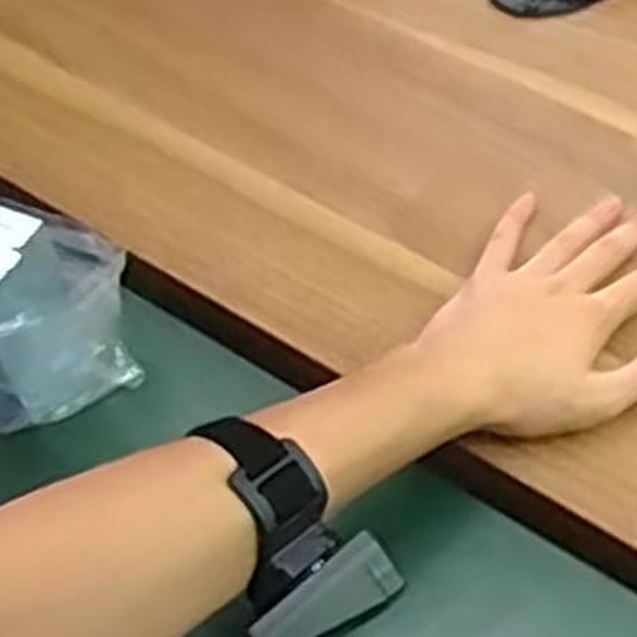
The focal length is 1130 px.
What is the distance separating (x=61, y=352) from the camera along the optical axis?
1.936ft

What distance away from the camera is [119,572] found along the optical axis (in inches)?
16.45

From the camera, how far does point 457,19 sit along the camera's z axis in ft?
2.48

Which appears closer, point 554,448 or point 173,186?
point 554,448

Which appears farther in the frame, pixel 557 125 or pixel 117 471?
pixel 557 125

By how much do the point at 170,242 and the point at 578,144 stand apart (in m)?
0.25

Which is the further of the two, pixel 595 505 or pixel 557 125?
pixel 557 125

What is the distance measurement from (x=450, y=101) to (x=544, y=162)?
2.80 inches

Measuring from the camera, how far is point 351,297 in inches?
24.83

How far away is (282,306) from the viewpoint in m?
0.63

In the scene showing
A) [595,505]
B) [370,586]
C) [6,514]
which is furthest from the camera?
[595,505]

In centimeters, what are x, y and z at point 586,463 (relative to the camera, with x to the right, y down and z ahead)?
(13.2, 7.1, 54.9)

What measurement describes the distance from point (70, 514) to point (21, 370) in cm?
16.8

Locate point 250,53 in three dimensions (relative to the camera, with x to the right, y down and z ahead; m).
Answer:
(-0.044, -0.174, 0.742)

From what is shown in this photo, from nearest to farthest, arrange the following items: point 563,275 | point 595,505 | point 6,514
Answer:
1. point 6,514
2. point 595,505
3. point 563,275

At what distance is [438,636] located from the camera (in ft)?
1.76

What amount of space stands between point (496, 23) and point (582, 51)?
6.2cm

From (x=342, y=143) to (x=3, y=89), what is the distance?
22.5 cm

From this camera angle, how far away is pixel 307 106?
71.4 cm

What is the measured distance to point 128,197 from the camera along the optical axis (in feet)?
2.20

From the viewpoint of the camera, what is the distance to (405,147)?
0.68 m

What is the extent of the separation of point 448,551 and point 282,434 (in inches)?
5.09

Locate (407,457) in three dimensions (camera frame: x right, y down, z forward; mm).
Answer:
(41, 63, 511)
